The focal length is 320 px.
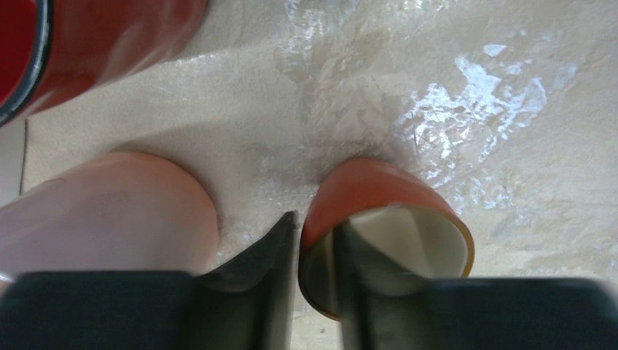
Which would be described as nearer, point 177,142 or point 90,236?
point 90,236

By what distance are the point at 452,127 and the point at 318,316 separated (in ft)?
0.489

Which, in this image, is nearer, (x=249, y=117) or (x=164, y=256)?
(x=164, y=256)

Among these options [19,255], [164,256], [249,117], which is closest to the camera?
[19,255]

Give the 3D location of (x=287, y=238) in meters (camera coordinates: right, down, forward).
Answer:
(-0.010, 0.021, 0.113)

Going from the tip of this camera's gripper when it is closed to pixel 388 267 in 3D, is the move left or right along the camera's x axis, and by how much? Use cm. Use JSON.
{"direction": "right", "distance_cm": 2.1}

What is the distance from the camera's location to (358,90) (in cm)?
14.1

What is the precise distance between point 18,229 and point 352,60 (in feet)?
0.438

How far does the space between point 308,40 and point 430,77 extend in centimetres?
5.5

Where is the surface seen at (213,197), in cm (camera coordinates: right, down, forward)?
(-5.6, 1.0, 17.5)

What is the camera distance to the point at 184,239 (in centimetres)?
14.1

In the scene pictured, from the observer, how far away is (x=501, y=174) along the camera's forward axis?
15.5 centimetres

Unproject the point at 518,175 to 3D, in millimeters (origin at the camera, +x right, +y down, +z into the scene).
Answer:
(100, -2, 155)

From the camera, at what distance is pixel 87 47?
0.068 meters

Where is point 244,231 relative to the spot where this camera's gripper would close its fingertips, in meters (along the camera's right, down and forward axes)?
(-0.039, 0.004, 0.036)

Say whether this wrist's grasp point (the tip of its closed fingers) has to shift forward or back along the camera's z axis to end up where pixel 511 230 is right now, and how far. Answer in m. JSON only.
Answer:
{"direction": "forward", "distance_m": 0.021}

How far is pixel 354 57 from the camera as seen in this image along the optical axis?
13.5 centimetres

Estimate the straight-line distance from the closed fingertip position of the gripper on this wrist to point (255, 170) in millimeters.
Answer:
45

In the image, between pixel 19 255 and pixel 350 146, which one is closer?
pixel 19 255

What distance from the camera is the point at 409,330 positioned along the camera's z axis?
0.042 m

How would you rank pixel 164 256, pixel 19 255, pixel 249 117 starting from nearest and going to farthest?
pixel 19 255, pixel 164 256, pixel 249 117

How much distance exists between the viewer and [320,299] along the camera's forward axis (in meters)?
0.129

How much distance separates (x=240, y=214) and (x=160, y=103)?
0.070 metres

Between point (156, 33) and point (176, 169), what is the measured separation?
79 millimetres

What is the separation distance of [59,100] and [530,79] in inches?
6.54

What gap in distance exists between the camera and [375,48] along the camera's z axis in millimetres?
133

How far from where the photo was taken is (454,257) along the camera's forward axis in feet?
0.441
